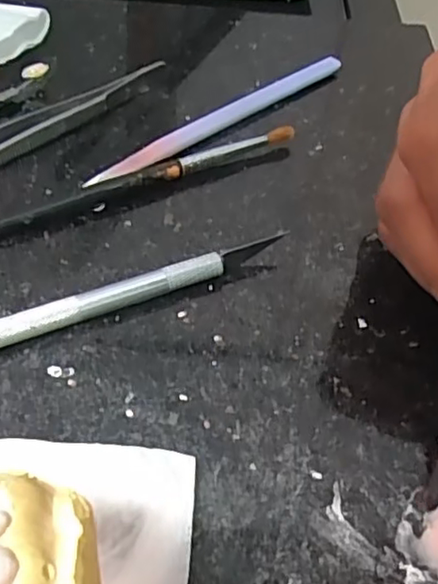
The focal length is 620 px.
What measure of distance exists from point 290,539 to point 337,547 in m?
0.011

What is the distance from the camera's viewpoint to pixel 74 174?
0.231 metres

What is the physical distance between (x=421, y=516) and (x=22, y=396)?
0.109m

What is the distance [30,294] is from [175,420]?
63mm

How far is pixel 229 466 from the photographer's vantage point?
0.528 feet

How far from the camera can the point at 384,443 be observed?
168mm

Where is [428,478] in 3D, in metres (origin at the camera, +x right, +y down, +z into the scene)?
(0.055, 0.049, 0.161)

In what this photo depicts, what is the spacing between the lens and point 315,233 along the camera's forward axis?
0.716 feet

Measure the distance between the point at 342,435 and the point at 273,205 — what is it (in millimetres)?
93

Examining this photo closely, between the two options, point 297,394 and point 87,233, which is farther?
point 87,233

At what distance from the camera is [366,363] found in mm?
184

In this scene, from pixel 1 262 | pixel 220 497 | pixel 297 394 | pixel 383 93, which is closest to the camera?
pixel 220 497

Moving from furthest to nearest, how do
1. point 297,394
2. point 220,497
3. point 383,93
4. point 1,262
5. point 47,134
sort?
1. point 383,93
2. point 47,134
3. point 1,262
4. point 297,394
5. point 220,497

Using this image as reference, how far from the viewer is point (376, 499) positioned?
6.20 inches

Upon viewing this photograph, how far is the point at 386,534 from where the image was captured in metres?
0.152

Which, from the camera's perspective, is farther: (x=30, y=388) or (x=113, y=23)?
(x=113, y=23)

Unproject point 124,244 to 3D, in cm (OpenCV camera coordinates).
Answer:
(-3.2, -1.6, 20.9)

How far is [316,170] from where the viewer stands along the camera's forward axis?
0.241m

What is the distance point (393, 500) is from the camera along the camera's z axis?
15.7cm

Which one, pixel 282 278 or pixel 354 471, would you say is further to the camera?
pixel 282 278

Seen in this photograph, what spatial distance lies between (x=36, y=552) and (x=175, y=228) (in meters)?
0.144

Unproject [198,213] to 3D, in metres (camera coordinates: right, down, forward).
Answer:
(-0.007, -0.028, 0.222)
